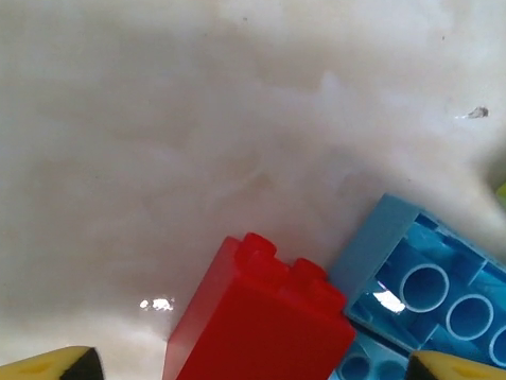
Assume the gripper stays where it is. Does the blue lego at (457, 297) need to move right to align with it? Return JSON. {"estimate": false}
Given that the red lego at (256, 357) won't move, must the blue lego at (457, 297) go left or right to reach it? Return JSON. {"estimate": "left"}
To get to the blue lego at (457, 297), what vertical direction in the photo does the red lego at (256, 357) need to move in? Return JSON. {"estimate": "up"}
